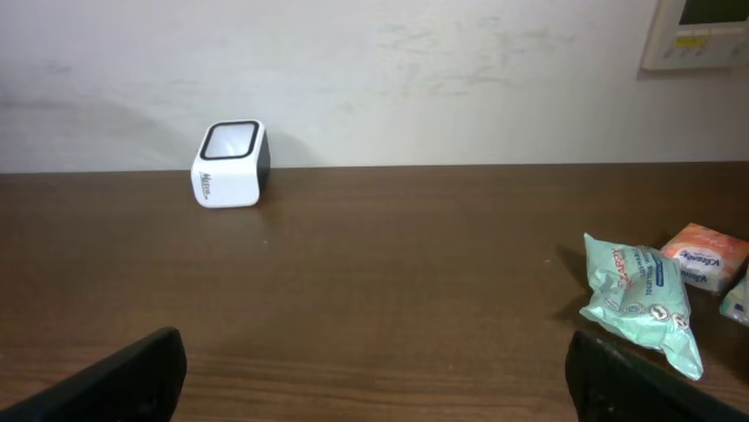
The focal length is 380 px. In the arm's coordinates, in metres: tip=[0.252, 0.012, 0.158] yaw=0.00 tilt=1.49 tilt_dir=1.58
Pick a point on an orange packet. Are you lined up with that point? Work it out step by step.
Orange packet: at (710, 253)
Going straight down, the gripper lands: below the image
Offset right in the image ≈ 0.305 m
Offset up in the image ≈ 0.221 m
Image right, in the arm's axes = (cos(yaw), sin(yaw)) = (cos(0.00), sin(0.00)) = (1.000, 0.000)
Image up, in the arm's axes = (-sin(yaw), cos(yaw)) = (0.000, 1.000)
Move = offset right × image right + offset up × image up = 0.305 × (1.000, 0.000) + 0.221 × (0.000, 1.000) = (0.305, 0.221) m
Target = tip + move = (0.252, 0.012) + (0.305, 0.221) = (0.557, 0.233) m
Length of the move = √(0.305² + 0.221²) = 0.377 m
Lined up (within 0.02 m)? 0.377 ≥ 0.02, so no
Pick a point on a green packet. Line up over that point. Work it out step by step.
Green packet: at (638, 306)
Going straight down, the gripper lands: below the image
Offset right in the image ≈ 0.195 m
Offset up in the image ≈ 0.151 m
Image right, in the arm's axes = (cos(yaw), sin(yaw)) = (cos(0.00), sin(0.00)) = (1.000, 0.000)
Image up, in the arm's axes = (-sin(yaw), cos(yaw)) = (0.000, 1.000)
Move = offset right × image right + offset up × image up = 0.195 × (1.000, 0.000) + 0.151 × (0.000, 1.000) = (0.195, 0.151) m
Target = tip + move = (0.252, 0.012) + (0.195, 0.151) = (0.447, 0.163) m
Length of the move = √(0.195² + 0.151²) = 0.247 m
Lined up to begin with (within 0.02 m)? 0.247 ≥ 0.02, so no
